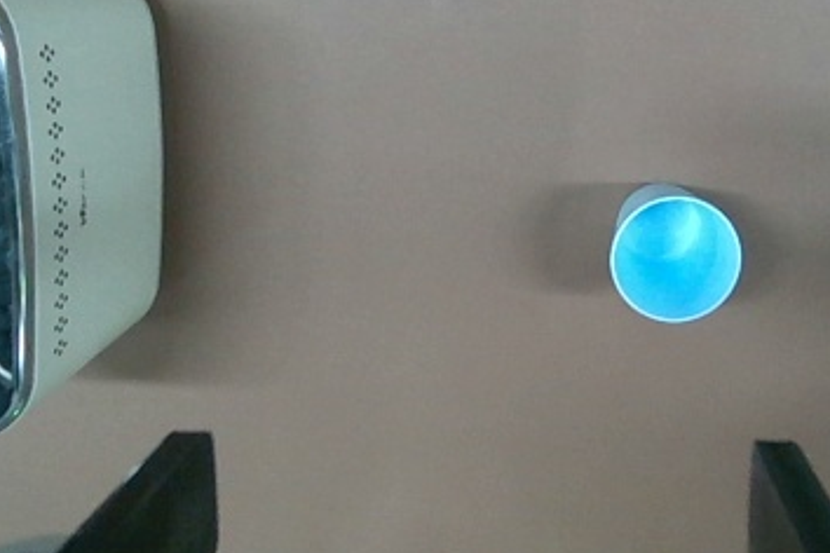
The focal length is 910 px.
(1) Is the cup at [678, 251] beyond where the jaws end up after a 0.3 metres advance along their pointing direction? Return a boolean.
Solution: true
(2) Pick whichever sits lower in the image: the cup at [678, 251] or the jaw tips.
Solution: the jaw tips
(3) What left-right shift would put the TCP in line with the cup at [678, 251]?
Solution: right: 10.0 centimetres
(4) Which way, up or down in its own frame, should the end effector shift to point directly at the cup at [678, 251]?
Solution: down
